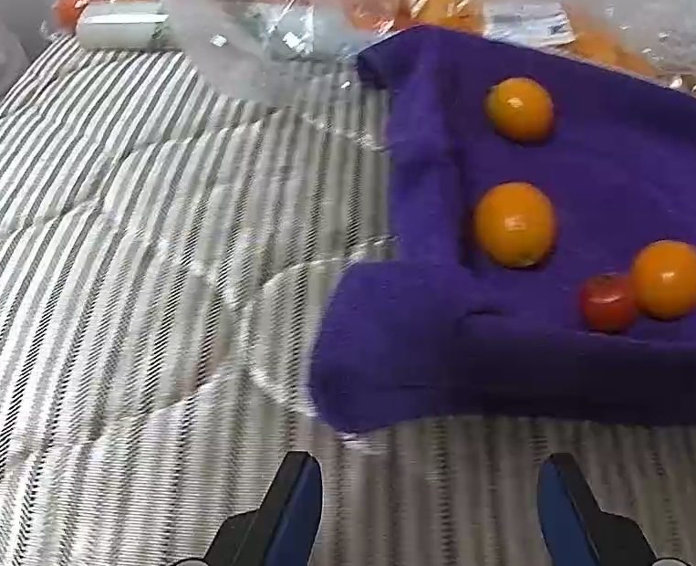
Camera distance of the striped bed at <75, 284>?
Maybe 7.7 in.

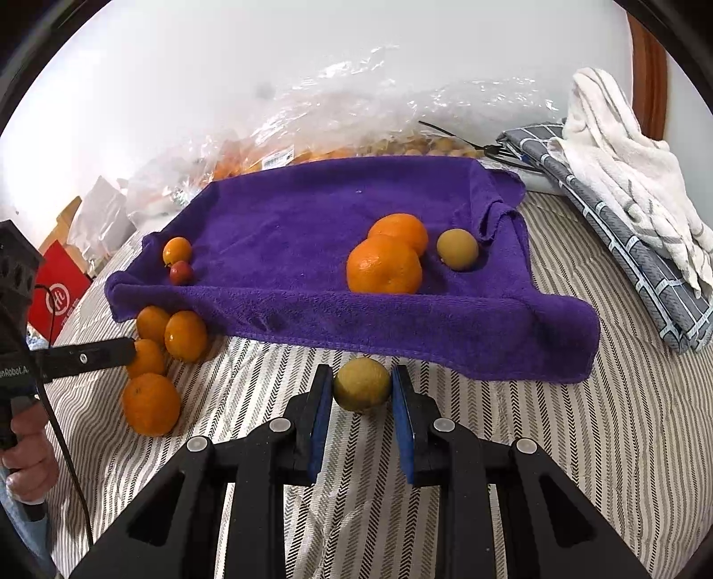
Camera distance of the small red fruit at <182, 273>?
Maybe 7.9 in.

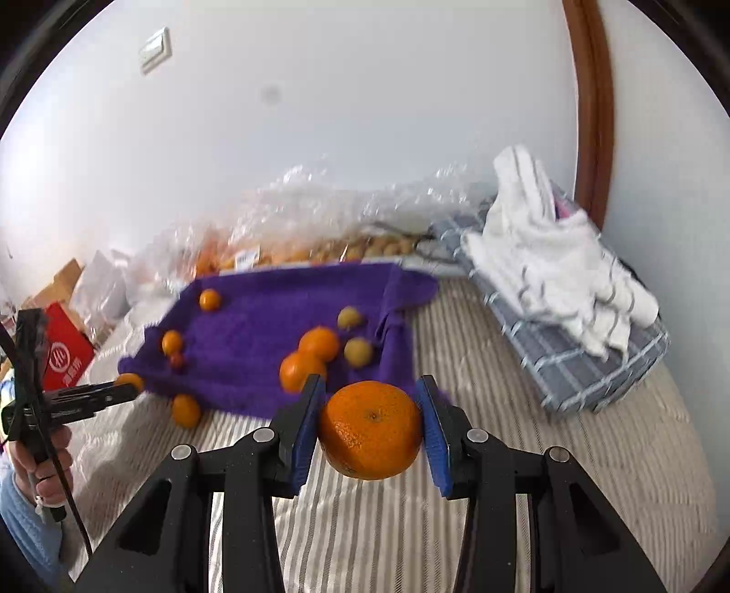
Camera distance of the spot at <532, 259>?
Maybe 9.6 in.

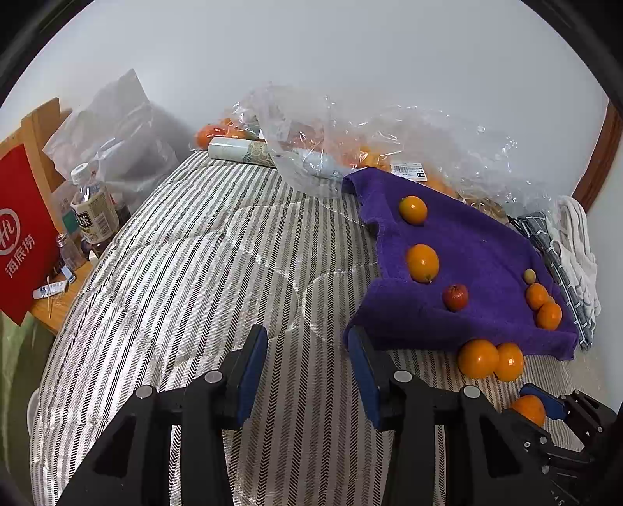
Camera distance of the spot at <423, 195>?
Maybe 10.8 in.

